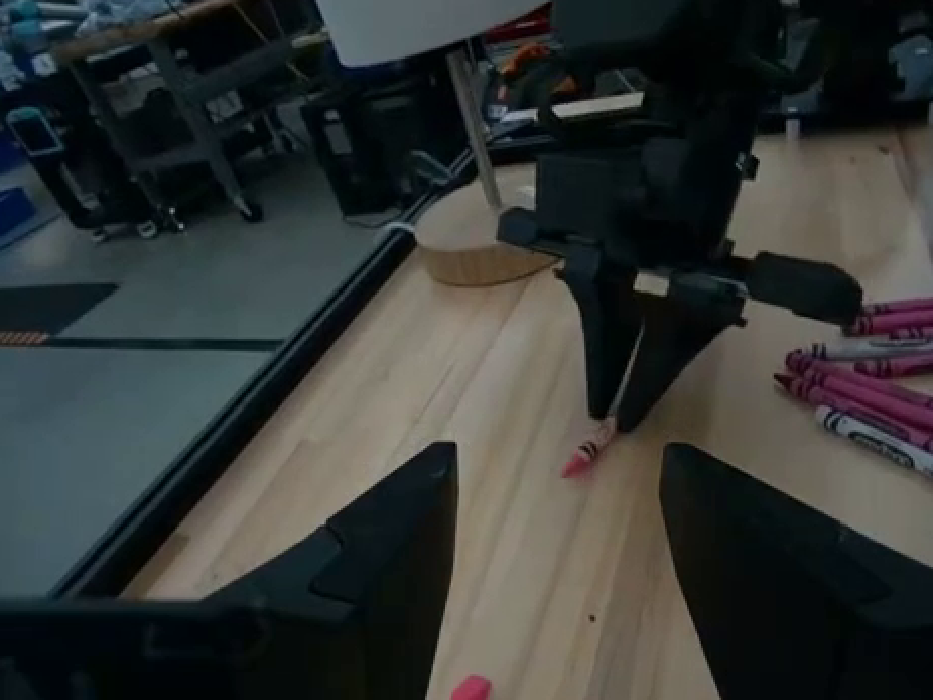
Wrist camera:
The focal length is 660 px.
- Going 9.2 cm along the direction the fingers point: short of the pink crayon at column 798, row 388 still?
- Yes
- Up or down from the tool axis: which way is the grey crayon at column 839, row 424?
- Down
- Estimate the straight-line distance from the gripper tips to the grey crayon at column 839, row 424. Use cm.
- 23 cm
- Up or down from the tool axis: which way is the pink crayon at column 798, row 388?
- Down
